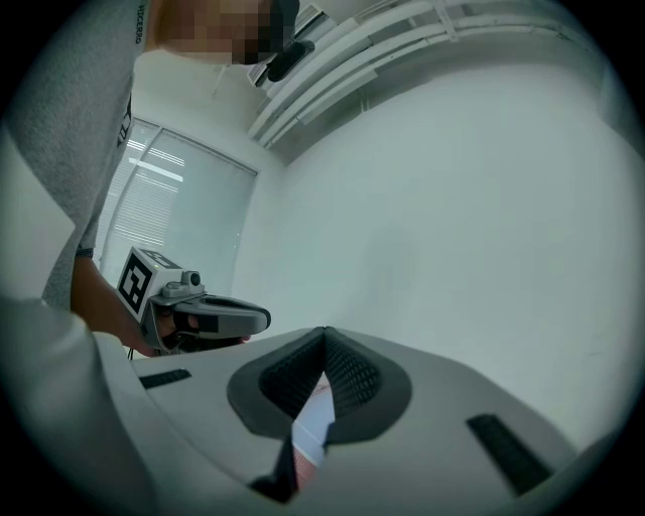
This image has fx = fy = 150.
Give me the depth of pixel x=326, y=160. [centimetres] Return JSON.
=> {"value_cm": 108.1}
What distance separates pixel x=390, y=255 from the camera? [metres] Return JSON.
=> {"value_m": 0.603}
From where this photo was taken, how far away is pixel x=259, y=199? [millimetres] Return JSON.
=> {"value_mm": 1353}
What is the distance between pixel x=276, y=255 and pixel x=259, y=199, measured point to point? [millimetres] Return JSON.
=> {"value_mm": 610}
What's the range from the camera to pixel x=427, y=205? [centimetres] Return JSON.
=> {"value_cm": 53.6}
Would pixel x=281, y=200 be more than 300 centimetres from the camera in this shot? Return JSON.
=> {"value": false}
